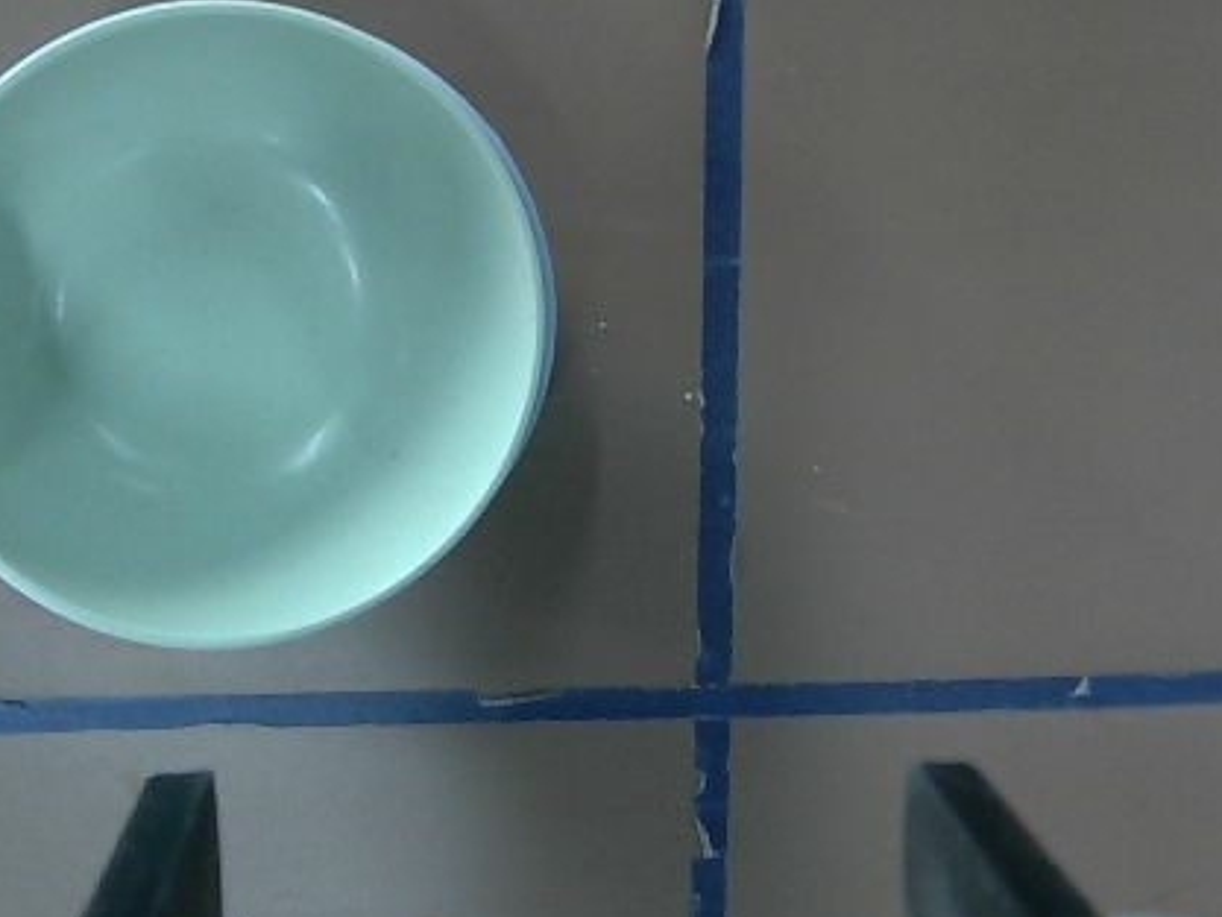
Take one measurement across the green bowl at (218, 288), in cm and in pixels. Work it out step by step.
Real size ≈ 13.6 cm
Opposite edges: (67, 617), (359, 33)
Apparent size = √((359 − 67)² + (617 − 33)²) = 653 px
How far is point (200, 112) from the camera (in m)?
0.314
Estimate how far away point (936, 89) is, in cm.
34.7
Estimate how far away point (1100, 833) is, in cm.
38.0
